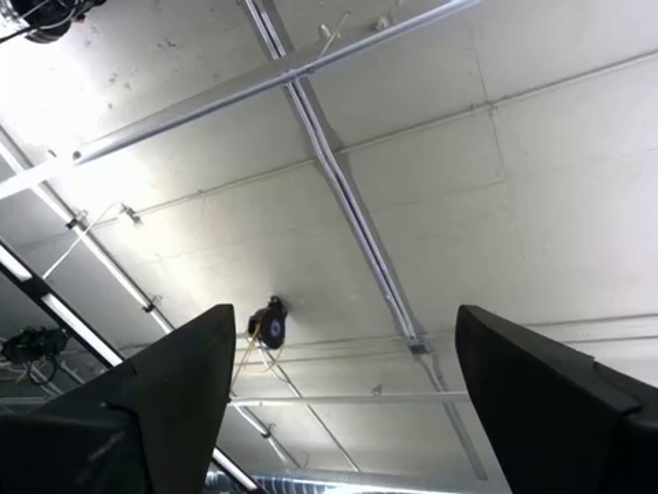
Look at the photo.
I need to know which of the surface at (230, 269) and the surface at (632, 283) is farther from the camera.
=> surface at (230, 269)
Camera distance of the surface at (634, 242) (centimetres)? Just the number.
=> 203
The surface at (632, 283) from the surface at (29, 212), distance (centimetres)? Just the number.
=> 354
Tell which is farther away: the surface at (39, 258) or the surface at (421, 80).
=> surface at (39, 258)
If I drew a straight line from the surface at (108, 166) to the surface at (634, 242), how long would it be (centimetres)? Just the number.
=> 274
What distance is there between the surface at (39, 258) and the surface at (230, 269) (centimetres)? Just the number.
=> 152
